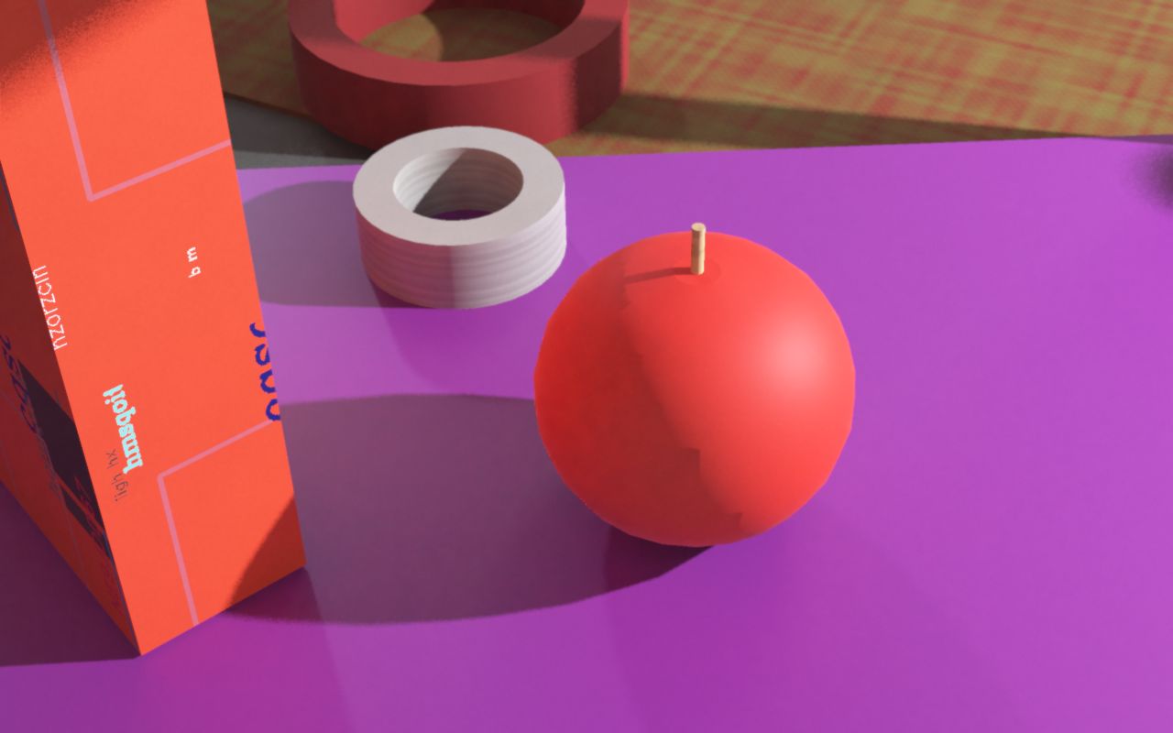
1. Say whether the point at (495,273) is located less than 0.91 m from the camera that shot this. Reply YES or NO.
YES
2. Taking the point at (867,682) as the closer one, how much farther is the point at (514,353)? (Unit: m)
approximately 0.076 m
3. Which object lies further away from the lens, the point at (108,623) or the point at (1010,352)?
the point at (1010,352)
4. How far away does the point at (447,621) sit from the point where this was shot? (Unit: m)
approximately 0.335 m
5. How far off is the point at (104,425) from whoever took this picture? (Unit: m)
approximately 0.294 m
